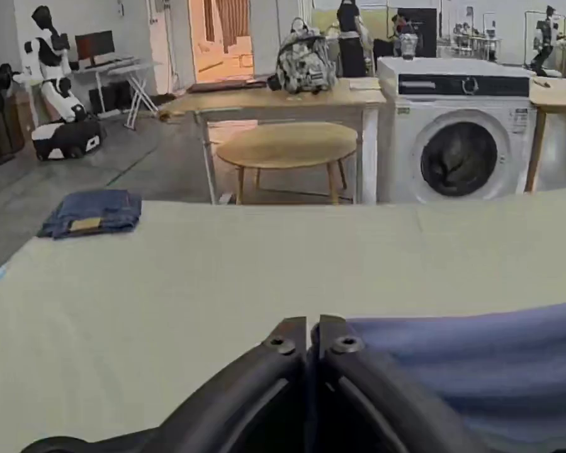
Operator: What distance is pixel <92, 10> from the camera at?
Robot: 14 ft
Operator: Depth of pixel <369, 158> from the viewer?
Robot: 6 ft
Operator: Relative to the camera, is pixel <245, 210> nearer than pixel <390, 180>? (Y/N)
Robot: Y
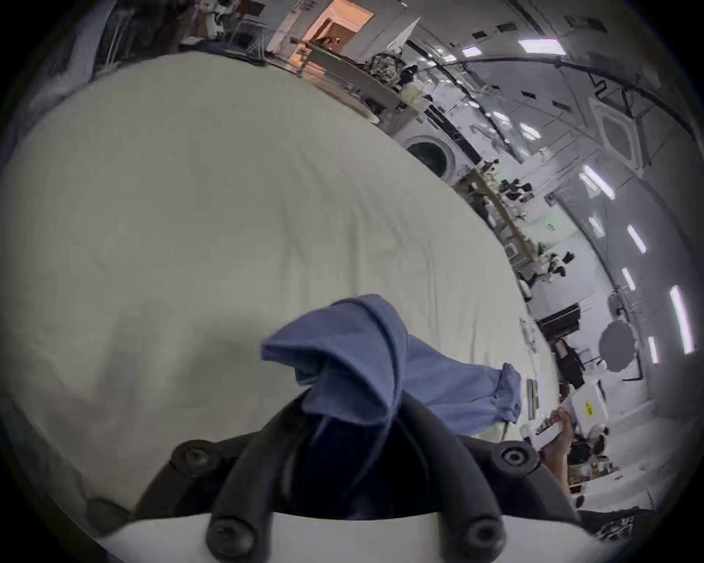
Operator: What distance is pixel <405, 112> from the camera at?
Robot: 4 ft
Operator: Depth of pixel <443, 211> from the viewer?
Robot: 2 ft
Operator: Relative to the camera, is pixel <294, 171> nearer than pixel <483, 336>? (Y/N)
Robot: Y
